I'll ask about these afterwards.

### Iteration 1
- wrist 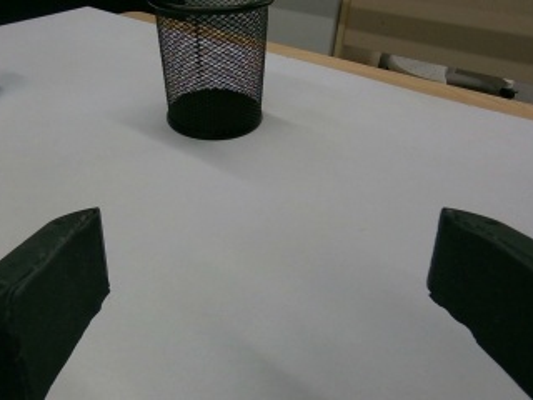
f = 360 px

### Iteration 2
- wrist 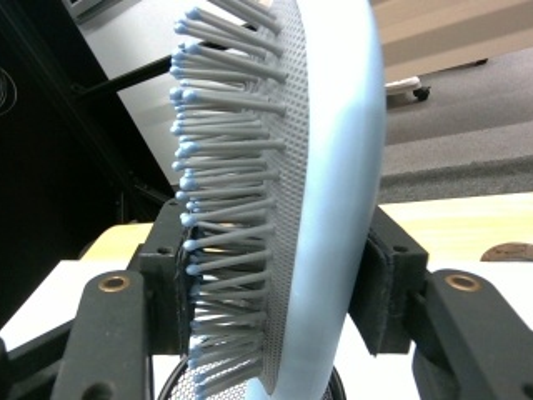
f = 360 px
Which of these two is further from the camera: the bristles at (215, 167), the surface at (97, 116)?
Farther: the surface at (97, 116)
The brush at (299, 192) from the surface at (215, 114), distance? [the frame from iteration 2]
The distance is about 2.7 cm.
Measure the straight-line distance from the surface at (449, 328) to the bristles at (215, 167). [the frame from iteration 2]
They're about 5.5 cm apart.
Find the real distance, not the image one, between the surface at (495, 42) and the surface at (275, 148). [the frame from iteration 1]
It comes to 124.1 cm.
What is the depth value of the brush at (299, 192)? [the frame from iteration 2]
It's about 7.2 cm away.
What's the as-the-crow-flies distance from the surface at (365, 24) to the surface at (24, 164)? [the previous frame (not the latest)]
It's about 138.1 cm.
